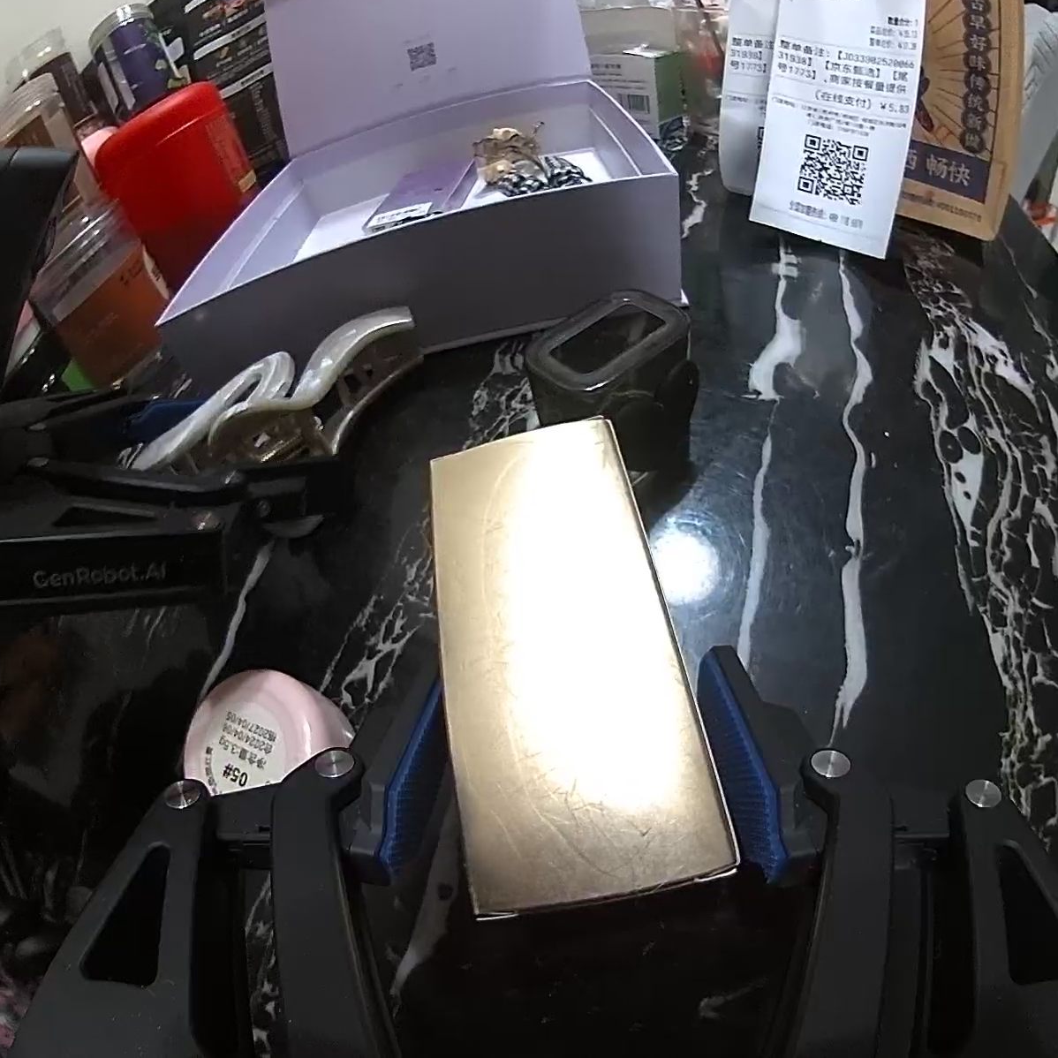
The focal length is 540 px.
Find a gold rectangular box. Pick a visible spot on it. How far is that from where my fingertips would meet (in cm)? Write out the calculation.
Where the fingertips would meet: pixel (587, 662), depth ≈ 12.9 cm
Gold rectangular box: pixel (568, 661), depth ≈ 9.4 cm
Ahead = object depth − fingertip depth = 9.4 − 12.9 = -3.5 cm
Right of the fingertips ≈ -0.4 cm
Down from the fingertips ≈ -1.0 cm
Total distance = √(ahead² + right² + down²) = √((-3.5)² + (-0.4)² + (-1.0)²) = 3.7 cm
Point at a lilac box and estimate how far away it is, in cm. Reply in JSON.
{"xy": [453, 282], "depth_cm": 18.5}
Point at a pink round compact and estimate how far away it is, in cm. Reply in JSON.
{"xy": [268, 732], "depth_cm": 10.7}
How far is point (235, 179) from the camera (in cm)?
25.2
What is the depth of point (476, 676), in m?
0.094
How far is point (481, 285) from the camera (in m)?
0.189
